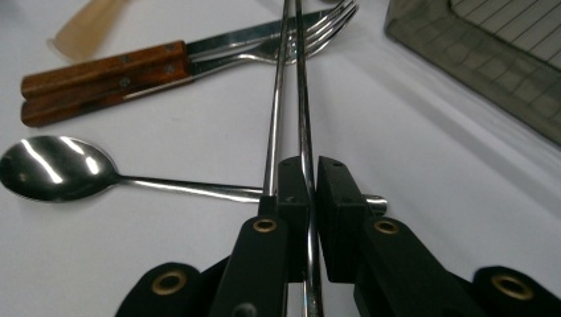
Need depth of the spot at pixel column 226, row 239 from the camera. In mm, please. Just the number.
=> 128
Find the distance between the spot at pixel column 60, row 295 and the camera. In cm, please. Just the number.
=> 12.4
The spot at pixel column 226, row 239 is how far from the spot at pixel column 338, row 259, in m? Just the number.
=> 0.066
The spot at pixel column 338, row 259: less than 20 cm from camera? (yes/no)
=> yes
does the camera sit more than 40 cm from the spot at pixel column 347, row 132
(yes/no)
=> no
